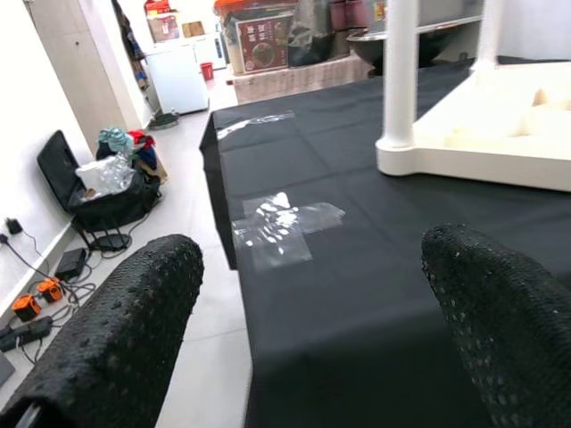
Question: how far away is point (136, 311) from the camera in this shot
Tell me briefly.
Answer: The z-distance from the camera to point (136, 311) is 3 in.

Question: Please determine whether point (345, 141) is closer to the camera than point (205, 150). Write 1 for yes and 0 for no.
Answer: 1

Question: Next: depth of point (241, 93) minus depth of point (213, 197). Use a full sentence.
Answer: The distance from the camera to point (241, 93) minus the distance to point (213, 197) comes out to 16 in.

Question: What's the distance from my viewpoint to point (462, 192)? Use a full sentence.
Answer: From the look of it, point (462, 192) is 15 in from the camera.

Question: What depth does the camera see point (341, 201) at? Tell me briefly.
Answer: Point (341, 201) has a depth from the camera of 16 in.

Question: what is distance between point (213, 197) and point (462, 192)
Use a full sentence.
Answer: Point (462, 192) lies at a distance from point (213, 197) of about 30 in.

